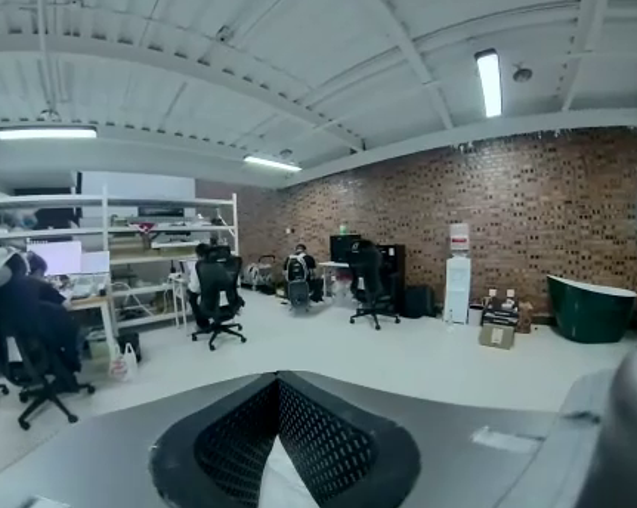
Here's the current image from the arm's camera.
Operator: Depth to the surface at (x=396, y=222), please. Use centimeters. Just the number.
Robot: 358
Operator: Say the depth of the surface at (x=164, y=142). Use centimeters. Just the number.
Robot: 253
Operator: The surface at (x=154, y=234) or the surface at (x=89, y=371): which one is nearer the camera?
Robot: surface at (x=89, y=371)
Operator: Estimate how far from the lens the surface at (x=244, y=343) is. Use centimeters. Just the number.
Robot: 231
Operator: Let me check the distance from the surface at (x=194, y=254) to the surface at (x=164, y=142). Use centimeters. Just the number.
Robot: 175
